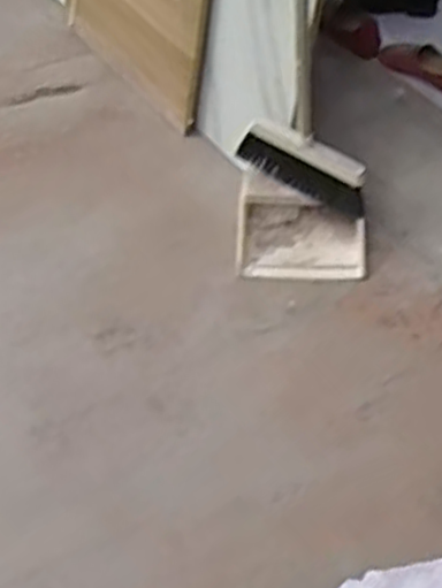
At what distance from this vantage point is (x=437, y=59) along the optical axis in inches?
76.18

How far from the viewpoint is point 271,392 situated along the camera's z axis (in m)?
1.606

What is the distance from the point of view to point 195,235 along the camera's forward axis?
1.882m

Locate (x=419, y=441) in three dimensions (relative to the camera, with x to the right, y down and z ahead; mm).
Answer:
(351, 260, 1514)

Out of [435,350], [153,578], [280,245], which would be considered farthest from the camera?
[280,245]

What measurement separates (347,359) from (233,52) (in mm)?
703

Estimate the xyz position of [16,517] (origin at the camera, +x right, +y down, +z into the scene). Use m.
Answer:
(-0.336, 0.371, 1.509)

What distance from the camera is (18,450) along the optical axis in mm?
1578

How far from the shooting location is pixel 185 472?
154.7 centimetres

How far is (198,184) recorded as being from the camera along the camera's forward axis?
192.4 cm

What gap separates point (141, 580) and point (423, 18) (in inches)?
55.18

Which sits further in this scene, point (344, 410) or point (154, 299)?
point (154, 299)

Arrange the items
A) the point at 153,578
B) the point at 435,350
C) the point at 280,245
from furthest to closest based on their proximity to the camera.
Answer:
1. the point at 280,245
2. the point at 435,350
3. the point at 153,578

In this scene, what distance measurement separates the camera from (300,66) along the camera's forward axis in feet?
5.277

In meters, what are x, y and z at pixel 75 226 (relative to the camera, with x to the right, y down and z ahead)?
(-0.301, -0.144, 1.863)

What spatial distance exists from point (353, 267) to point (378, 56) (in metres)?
0.555

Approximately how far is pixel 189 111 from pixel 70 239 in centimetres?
39.6

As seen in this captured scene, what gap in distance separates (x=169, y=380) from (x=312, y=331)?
283 mm

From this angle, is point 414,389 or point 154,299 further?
point 154,299

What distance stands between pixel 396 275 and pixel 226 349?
0.370 m

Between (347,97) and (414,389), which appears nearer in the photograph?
(414,389)

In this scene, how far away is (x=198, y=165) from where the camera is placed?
1936 millimetres

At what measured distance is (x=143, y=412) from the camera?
1623 mm
